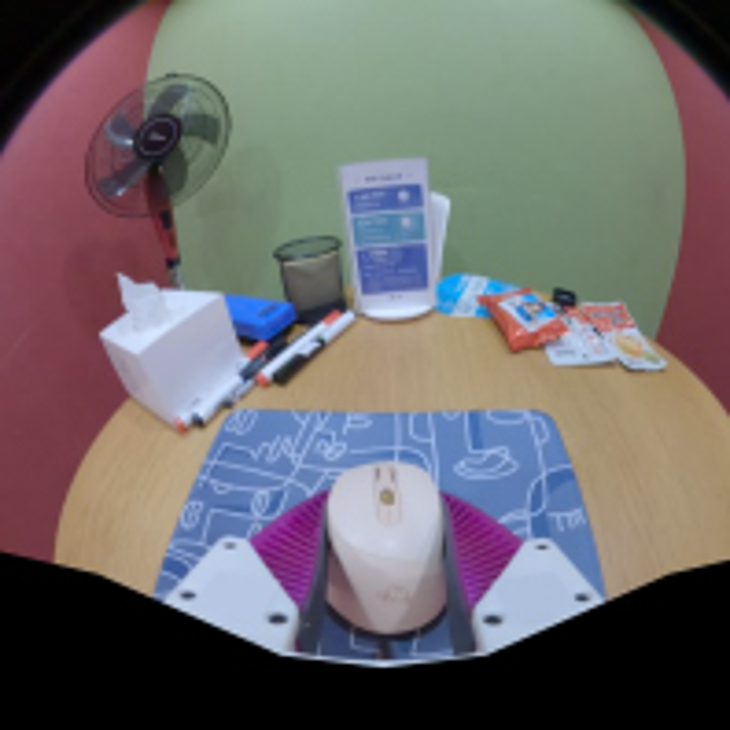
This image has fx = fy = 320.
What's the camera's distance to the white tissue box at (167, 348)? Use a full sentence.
From the viewpoint of this photo, the white tissue box at (167, 348) is 261 millimetres away.
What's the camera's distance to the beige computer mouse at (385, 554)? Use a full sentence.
From the viewpoint of this photo, the beige computer mouse at (385, 554) is 109 millimetres away.
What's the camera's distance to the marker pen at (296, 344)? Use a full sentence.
From the viewpoint of this photo, the marker pen at (296, 344) is 360 millimetres away.
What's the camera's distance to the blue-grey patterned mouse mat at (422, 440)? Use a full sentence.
From the viewpoint of this photo, the blue-grey patterned mouse mat at (422, 440) is 249 millimetres away.
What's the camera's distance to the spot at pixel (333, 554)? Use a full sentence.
From the viewpoint of this photo, the spot at pixel (333, 554) is 119 millimetres away.
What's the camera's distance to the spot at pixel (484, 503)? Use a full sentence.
From the viewpoint of this photo, the spot at pixel (484, 503) is 197 millimetres away.
